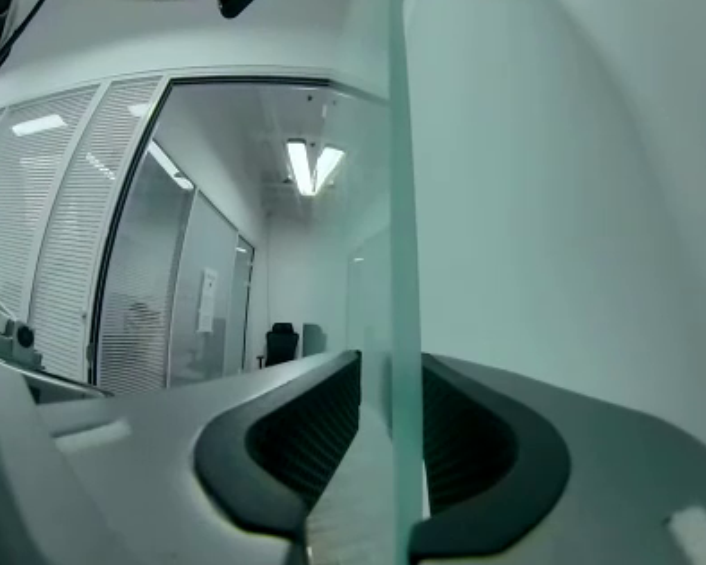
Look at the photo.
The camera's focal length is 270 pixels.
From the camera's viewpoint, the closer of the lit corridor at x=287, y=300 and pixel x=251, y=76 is pixel x=251, y=76.
